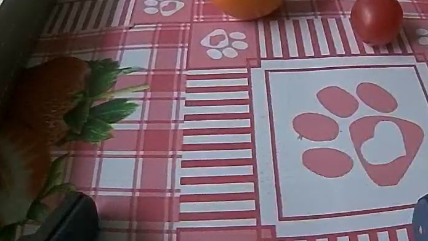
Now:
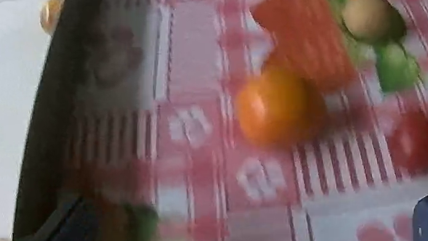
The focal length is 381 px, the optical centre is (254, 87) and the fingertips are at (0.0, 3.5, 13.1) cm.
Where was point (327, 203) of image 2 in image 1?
[287, 65]
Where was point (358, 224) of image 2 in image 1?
[319, 85]
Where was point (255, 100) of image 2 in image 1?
out of view
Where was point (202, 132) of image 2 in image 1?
[175, 8]
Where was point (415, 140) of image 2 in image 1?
[377, 13]
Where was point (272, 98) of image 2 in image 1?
out of view
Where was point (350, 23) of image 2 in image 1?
out of view
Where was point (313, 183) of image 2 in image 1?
[274, 48]
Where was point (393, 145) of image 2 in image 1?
[355, 17]
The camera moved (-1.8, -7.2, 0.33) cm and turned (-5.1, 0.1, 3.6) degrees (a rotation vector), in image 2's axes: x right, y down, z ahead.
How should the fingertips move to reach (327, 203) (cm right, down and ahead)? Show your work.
In image 1: (287, 65)
Lens distortion: small
With the camera's turn undone = (287, 65) rotated by (5.1, -0.1, -3.6) degrees = (284, 29)
Parallax in y = 29 - 203 = -174 px
Pixels from centre = 29 - 87 = -58 px
Depth = (focal length × move down - pixels from centre × move ahead) / parallax = (381 × (-7.2) - (-58) × 0.33) / (-174) = (-2743.2 - (-19.14)) / (-174) = -2724.06 / (-174) = 15.7 cm
Right of the camera ≈ 3.1 cm
Down from the camera ≈ 5.0 cm
Offset = (right, down, depth) - fingertips = (3.1, 5.0, 15.7) - (0.0, 3.5, 13.1) = (3.1, 1.5, 2.6) cm
Between the fingers? no
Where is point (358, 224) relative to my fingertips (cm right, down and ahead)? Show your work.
In image 1: (319, 85)
Lens distortion: noticeable, but triangulation still works here
With the camera's turn undone = (319, 85) rotated by (5.1, -0.1, -3.6) degrees = (317, 47)
Parallax in y = 47 - 224 = -177 px
Pixels from centre = 47 - 87 = -40 px
Depth = (focal length × move down - pixels from centre × move ahead) / parallax = (381 × (-7.2) - (-40) × 0.33) / (-177) = (-2743.2 - (-13.2)) / (-177) = -2730 / (-177) = 15.4 cm
Right of the camera ≈ 4.5 cm
Down from the camera ≈ 6.0 cm
Offset = (right, down, depth) - fingertips = (4.5, 6.0, 15.4) - (0.0, 3.5, 13.1) = (4.5, 2.5, 2.3) cm
Between the fingers? no
